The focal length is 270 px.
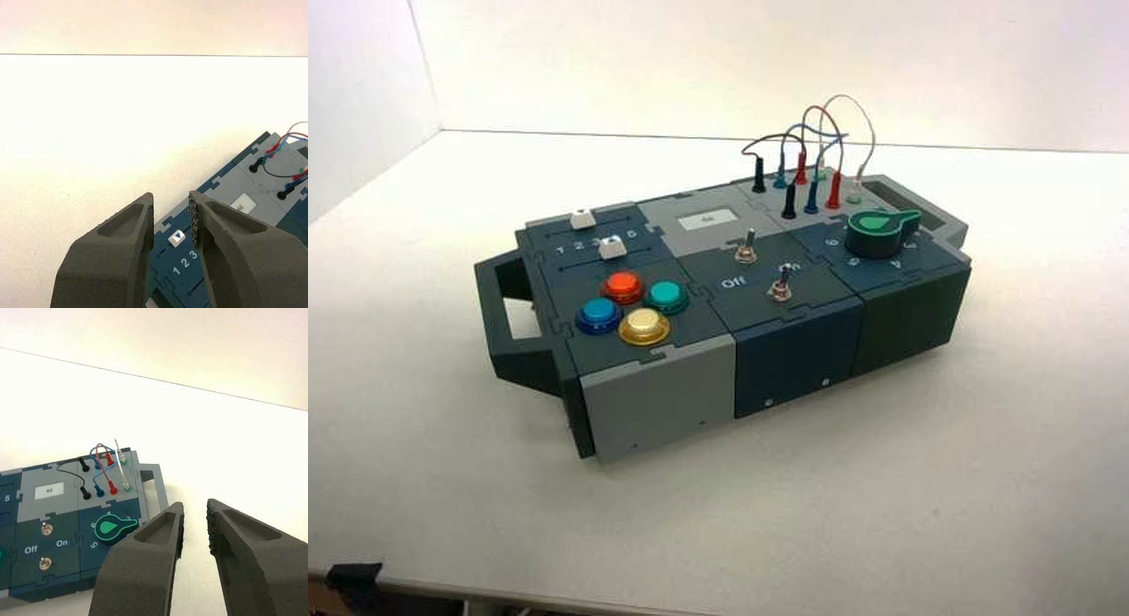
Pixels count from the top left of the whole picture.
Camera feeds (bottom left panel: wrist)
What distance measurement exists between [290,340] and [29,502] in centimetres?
58.9

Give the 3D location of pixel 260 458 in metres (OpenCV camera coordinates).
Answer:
(0.237, -0.008, 0.585)

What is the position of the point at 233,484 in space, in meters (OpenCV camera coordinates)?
(0.166, 0.046, 0.556)

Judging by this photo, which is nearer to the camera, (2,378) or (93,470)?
(93,470)

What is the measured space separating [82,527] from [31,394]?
0.488m

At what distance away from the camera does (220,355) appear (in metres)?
0.626

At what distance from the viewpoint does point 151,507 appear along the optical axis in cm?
53.9

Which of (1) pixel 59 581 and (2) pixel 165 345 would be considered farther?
(2) pixel 165 345

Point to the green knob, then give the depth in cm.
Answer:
(109, 528), 41.8 cm

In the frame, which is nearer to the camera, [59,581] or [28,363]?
[59,581]

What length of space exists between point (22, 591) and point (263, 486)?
0.457 m

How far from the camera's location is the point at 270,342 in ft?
1.828

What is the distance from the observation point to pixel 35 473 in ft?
1.684

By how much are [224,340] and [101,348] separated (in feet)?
1.107

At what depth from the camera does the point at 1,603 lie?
42.5cm

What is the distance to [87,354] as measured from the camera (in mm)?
791

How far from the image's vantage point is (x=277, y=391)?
2.102 feet

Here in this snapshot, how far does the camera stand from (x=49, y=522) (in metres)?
0.457
